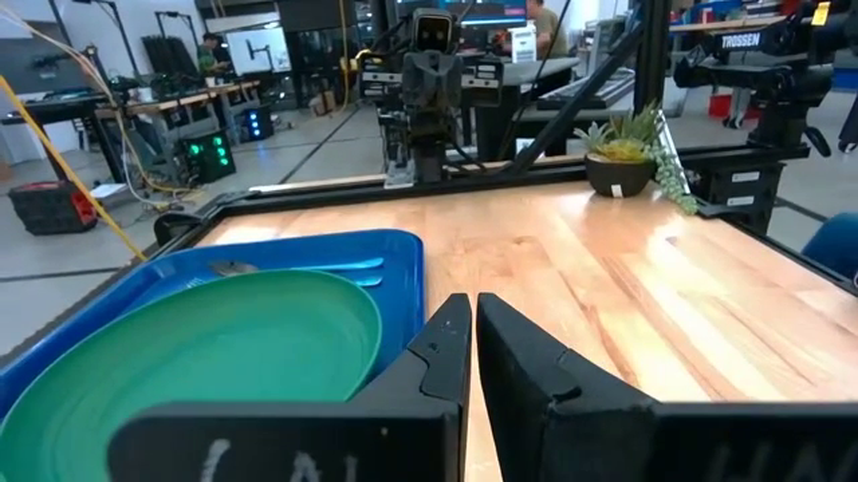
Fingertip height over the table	16.7 centimetres.
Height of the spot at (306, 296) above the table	2.1 centimetres.
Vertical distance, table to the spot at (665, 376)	0.0 centimetres.
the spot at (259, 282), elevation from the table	3.0 centimetres.
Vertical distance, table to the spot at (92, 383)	1.8 centimetres.
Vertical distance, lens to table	23.1 centimetres.
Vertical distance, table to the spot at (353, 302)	2.9 centimetres.
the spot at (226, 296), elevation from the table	2.6 centimetres.
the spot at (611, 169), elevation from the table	4.8 centimetres.
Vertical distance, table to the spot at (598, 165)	5.0 centimetres.
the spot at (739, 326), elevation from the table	0.0 centimetres.
